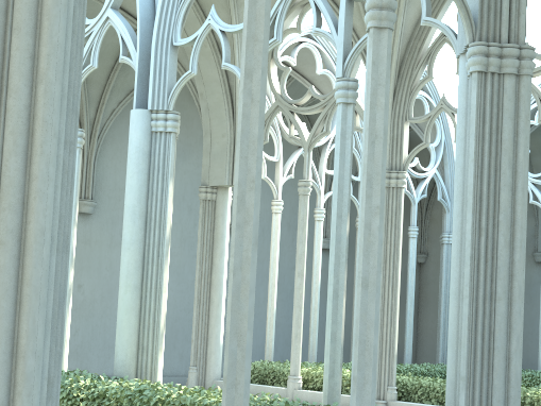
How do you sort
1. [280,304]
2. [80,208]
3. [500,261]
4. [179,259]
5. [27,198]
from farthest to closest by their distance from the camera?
1. [280,304]
2. [179,259]
3. [80,208]
4. [500,261]
5. [27,198]

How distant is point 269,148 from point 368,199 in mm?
17791

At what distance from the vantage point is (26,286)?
175 inches

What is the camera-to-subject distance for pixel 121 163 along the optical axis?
21.0 m

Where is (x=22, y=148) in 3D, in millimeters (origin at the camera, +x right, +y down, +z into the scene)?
(-1193, -263, 4537)

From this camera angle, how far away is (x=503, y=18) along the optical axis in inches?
319

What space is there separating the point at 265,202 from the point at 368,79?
17.4m

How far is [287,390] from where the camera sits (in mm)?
15379

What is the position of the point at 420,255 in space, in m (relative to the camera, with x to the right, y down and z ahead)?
(4.60, 1.62, 28.98)

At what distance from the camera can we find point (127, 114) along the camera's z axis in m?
21.2

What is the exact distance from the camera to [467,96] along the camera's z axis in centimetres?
826

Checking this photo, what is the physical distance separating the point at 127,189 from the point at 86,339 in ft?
32.1

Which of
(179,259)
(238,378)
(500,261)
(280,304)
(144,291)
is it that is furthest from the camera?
(280,304)

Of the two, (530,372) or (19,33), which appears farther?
(530,372)

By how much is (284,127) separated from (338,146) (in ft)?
31.2

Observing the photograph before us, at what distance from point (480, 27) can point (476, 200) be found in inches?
58.4

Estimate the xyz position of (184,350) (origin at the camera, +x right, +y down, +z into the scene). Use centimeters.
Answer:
(-203, 347, 2206)

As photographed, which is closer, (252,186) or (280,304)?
(252,186)

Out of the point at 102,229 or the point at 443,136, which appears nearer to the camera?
the point at 102,229

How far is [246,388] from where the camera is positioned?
574 centimetres

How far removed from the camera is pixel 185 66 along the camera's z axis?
1758cm

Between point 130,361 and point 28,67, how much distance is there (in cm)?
669

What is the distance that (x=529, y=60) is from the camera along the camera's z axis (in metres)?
8.03
